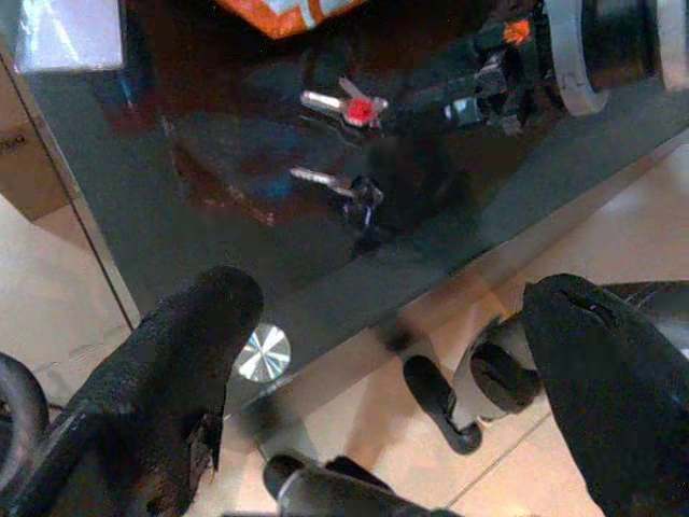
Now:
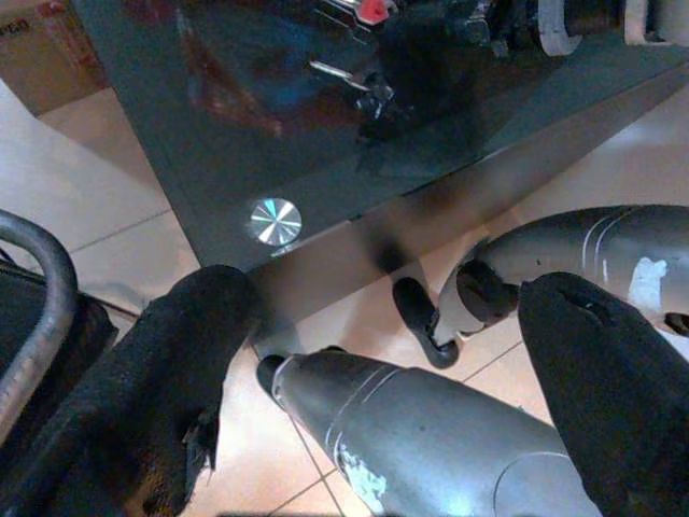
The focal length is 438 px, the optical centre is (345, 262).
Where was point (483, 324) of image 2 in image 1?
[506, 412]
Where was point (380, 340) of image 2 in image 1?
[396, 423]
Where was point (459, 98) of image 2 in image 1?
[454, 191]
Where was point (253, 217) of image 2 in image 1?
hidden
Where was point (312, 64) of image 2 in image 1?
[293, 171]
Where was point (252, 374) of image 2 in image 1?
[258, 476]
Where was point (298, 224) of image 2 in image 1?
[287, 357]
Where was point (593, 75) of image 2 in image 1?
[592, 153]
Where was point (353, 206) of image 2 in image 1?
[350, 325]
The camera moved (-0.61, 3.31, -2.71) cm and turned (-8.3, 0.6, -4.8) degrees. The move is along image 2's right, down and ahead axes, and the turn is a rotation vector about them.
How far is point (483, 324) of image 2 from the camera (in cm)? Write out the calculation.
Match in image 1: (506, 412)
Lens distortion: small
With the camera's turn undone = (506, 412) rotated by (8.3, -0.6, 4.8) degrees = (485, 356)
Shift in y = 356 - 324 = 32 px
Pixels from centre = 356 - 262 = 94 px
Depth = (focal length * move down - pixels from centre * move ahead) / shift = (438 * 3.31 - 94 * (-2.71)) / 32 = (1449.78 - (-254.74)) / 32 = 1704.52 / 32 = 53.3 cm
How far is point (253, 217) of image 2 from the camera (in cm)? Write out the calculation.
Match in image 1: hidden, so can't triangulate
Estimated depth: about 24.8 cm
